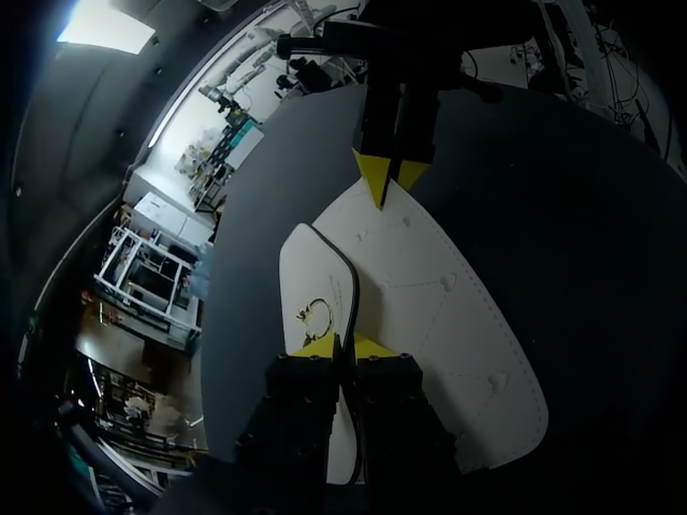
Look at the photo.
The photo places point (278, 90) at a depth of 4.01 m.
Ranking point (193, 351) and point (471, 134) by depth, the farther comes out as point (193, 351).
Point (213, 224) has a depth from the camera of 4.57 m.
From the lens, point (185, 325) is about 2.56 m away.
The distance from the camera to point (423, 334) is 0.11 m.
